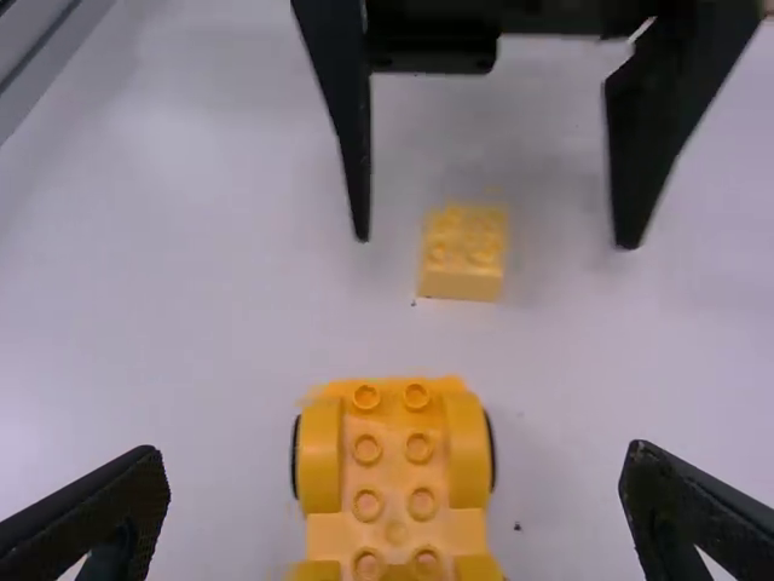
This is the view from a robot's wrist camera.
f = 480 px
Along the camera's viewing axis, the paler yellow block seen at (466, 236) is 19.2 centimetres out.
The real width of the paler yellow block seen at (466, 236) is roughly 3.2 centimetres.
